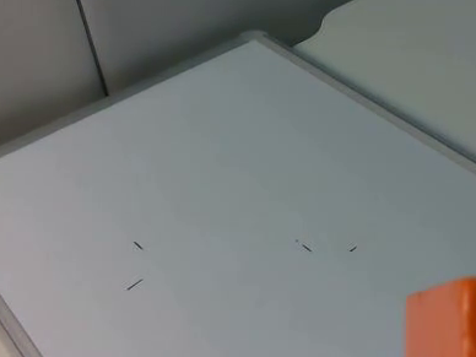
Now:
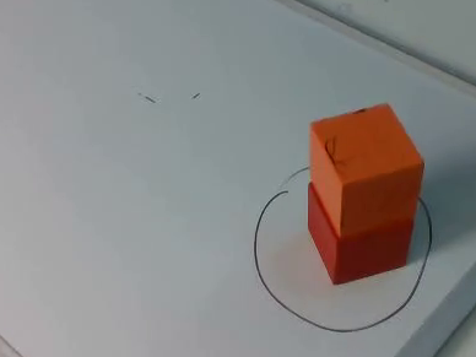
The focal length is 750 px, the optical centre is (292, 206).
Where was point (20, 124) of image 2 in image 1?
[178, 260]
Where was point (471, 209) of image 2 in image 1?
out of view
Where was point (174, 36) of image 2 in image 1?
[335, 182]
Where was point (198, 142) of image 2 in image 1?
[350, 301]
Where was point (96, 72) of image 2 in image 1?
[255, 213]
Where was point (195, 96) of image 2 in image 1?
[351, 249]
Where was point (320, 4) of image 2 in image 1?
out of view
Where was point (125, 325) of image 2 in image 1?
out of view
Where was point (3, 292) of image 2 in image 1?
out of view
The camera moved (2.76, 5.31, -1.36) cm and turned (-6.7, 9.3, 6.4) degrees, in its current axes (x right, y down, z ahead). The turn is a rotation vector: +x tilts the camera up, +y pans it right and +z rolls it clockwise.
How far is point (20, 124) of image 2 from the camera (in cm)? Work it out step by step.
Match in image 1: (178, 260)
Lens distortion: small
Without the rotation = (178, 260) rotated by (6.7, -9.3, -6.4) degrees = (52, 192)
Disparity in y = 192 - 124 = 68 px
Pixels from centre = 192 - 206 = -14 px
Depth = (focal length * move down - pixels from centre * move ahead) / disparity = (750 * 5.31 - (-14) * (-1.36)) / 68 = (3982.5 - 19.04) / 68 = 3963.46 / 68 = 58.3 cm
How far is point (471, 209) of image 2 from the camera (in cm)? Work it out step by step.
Match in image 1: out of view, so can't triangulate
Depth by eye ≈ 52.3 cm
